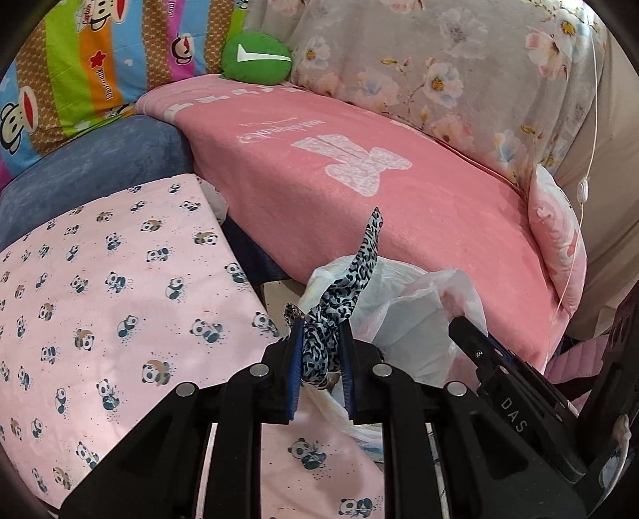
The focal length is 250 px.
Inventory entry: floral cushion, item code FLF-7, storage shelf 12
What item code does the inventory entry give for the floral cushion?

FLF-7

Estimate the distance from the camera to the point at (x=477, y=133). Round it.

27 in

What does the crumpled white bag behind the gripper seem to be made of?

Thin plastic

camera to the leopard-print cloth strip at (x=352, y=276) distance pls
Round it.

5 in

Please determine how far apart the leopard-print cloth strip at (x=352, y=276) and the point at (x=477, y=226) are. Round it.

18 in

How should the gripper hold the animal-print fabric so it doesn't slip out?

Pinch it firmly between both jaws

The point at (x=399, y=251) and the point at (x=270, y=369): distance? Round it.

13 in

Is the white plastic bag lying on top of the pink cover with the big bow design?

No, it's beside it

